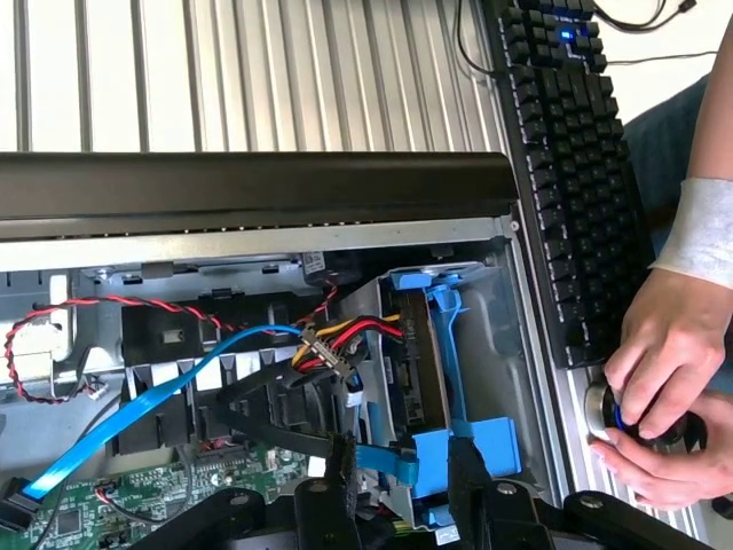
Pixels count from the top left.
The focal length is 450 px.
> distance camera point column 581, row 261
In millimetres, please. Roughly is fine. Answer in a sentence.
That's 402 mm.
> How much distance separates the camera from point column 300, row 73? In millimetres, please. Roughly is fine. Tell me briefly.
393 mm from the camera.
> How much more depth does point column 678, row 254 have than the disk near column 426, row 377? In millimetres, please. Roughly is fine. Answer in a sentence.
It's 144 mm farther away.
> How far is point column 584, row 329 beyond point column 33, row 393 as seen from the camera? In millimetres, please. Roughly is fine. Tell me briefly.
Around 188 mm deeper.
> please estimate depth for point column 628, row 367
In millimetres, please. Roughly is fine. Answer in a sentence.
The camera is 354 mm from point column 628, row 367.
